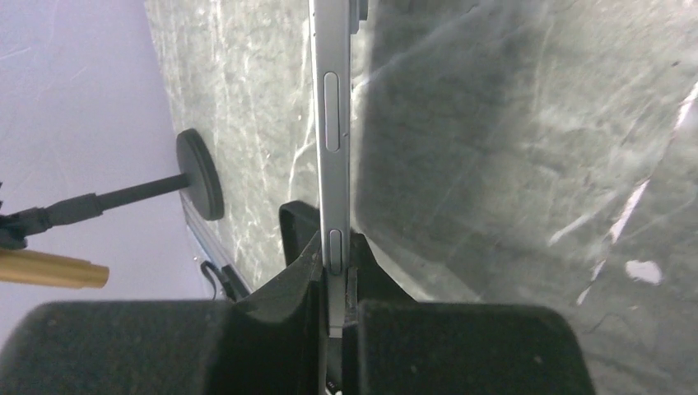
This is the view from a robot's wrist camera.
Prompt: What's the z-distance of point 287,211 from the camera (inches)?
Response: 9.0 inches

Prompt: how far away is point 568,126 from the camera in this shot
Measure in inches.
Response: 3.6 inches

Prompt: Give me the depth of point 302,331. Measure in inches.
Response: 2.9 inches

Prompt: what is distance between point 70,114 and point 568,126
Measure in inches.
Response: 21.6 inches

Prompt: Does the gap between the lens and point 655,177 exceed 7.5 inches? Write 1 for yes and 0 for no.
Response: 0

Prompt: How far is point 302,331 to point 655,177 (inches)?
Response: 3.3 inches

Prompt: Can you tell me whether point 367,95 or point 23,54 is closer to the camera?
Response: point 367,95

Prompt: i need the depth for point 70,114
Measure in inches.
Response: 17.5 inches

